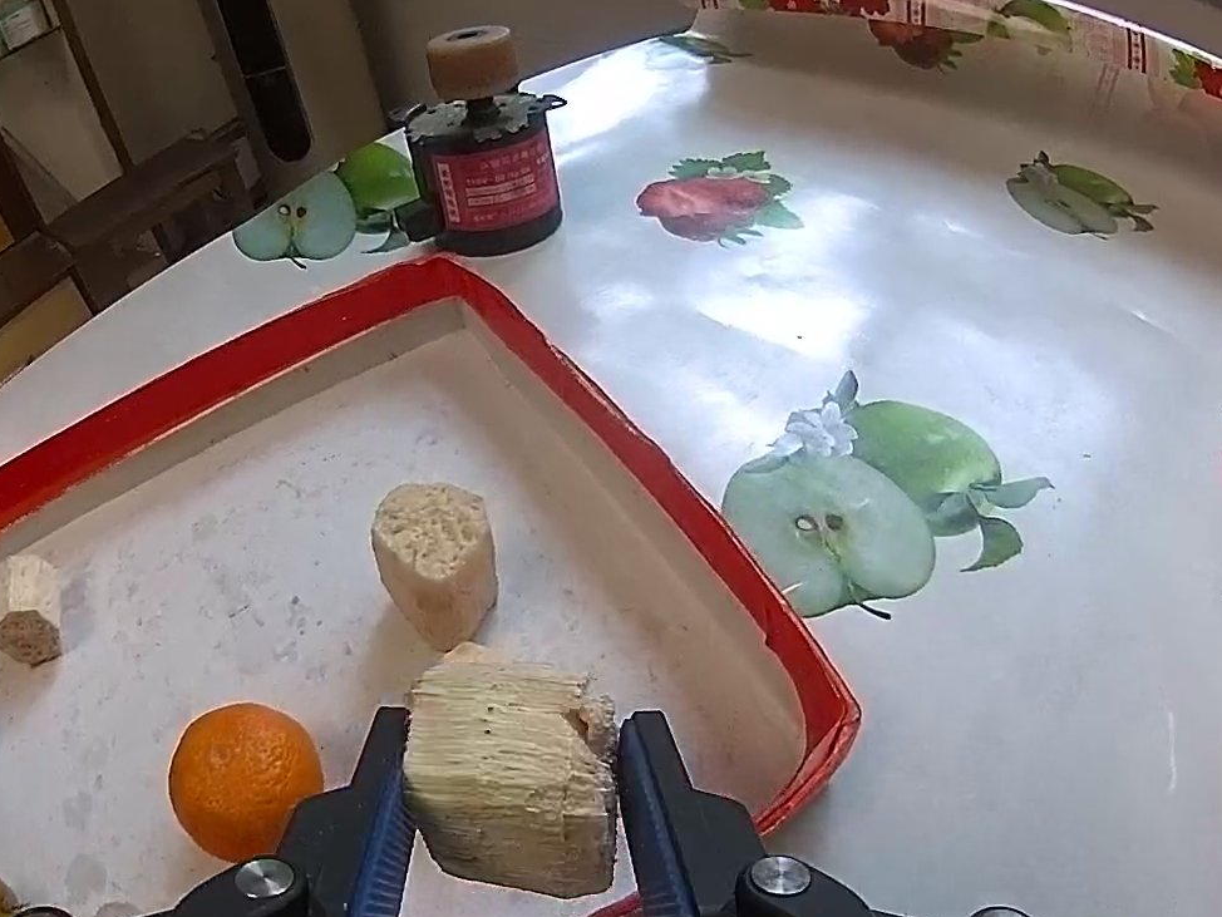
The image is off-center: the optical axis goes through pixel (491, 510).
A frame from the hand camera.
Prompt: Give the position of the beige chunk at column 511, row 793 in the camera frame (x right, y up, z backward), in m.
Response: (0.000, -0.035, -0.099)

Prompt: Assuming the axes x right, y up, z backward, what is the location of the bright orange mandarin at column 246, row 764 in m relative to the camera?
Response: (-0.055, -0.047, -0.146)

